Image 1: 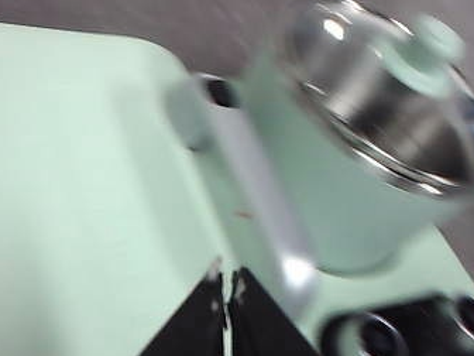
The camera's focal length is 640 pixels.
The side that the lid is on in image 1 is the right.
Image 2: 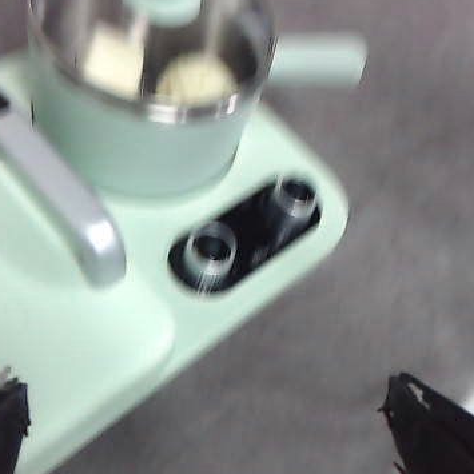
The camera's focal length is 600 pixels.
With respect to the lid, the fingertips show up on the right side of the frame.
